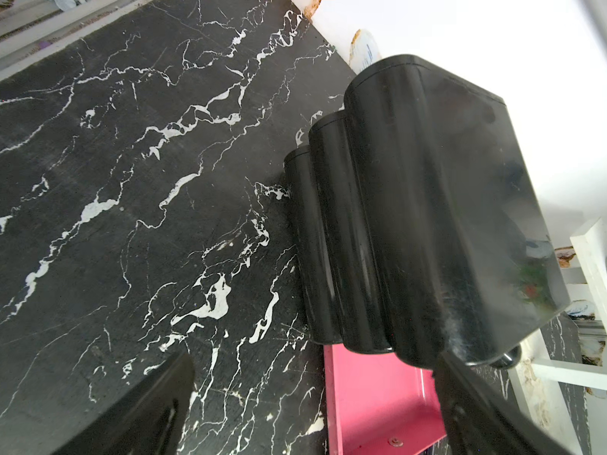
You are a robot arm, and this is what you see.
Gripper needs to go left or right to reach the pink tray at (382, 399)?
right
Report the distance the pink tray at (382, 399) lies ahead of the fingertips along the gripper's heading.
approximately 119 mm
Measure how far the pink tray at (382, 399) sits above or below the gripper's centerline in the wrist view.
down 223 mm
